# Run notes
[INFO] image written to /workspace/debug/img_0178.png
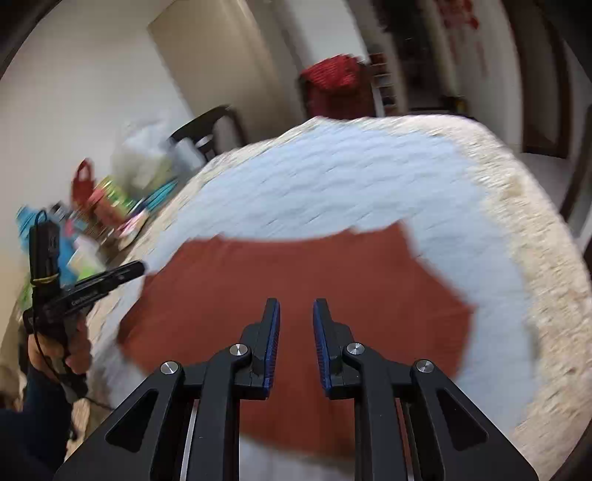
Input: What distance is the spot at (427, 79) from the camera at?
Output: Around 2294 mm.
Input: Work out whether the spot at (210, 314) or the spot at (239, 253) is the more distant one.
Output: The more distant is the spot at (239, 253).
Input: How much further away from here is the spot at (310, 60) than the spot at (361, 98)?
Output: Roughly 507 mm.
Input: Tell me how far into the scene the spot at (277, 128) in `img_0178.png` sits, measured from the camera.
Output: Maybe 1075 mm.
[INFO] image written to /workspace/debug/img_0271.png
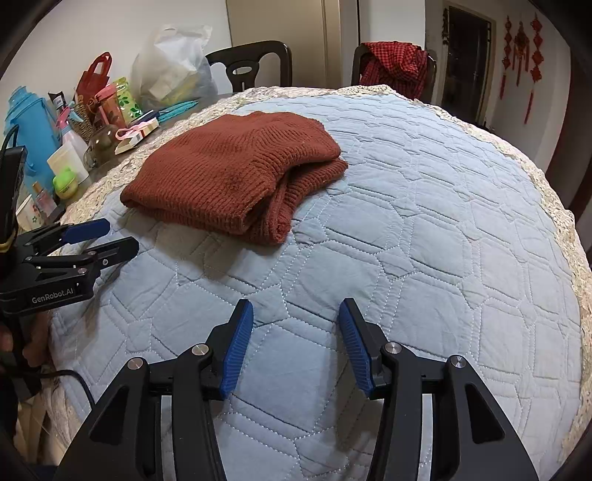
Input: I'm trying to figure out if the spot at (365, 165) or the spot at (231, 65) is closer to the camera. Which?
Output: The spot at (365, 165) sits closer.
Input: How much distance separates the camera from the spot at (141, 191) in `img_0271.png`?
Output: That's 162 mm.
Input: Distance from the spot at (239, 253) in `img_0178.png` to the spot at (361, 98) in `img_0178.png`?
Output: Somewhere around 922 mm.
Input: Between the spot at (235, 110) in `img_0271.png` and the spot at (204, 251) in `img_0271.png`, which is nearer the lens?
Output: Going with the spot at (204, 251) in `img_0271.png`.
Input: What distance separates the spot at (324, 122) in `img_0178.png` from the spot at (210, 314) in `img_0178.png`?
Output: About 518 mm apart.
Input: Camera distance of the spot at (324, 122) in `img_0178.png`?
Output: It's about 513 mm away.
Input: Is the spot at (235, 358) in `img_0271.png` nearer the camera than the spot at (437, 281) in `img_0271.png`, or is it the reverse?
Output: Pretty sure it's the spot at (235, 358) in `img_0271.png`.
